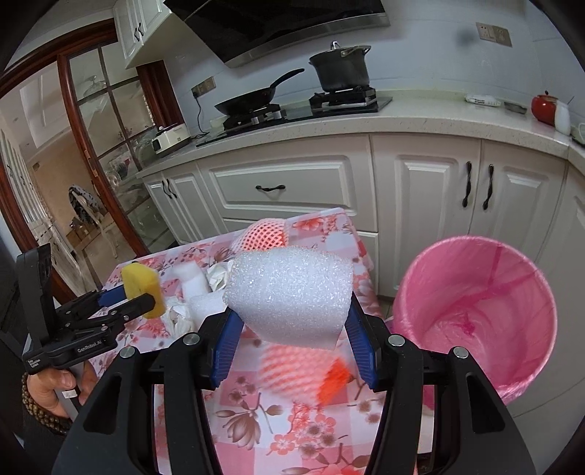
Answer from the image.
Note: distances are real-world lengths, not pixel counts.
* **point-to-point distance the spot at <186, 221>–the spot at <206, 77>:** 101 cm
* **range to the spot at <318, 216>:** 54 cm
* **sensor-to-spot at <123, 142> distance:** 122 cm
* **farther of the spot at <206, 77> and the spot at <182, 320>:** the spot at <206, 77>
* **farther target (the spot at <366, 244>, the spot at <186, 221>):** the spot at <186, 221>
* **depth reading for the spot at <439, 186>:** 49 cm
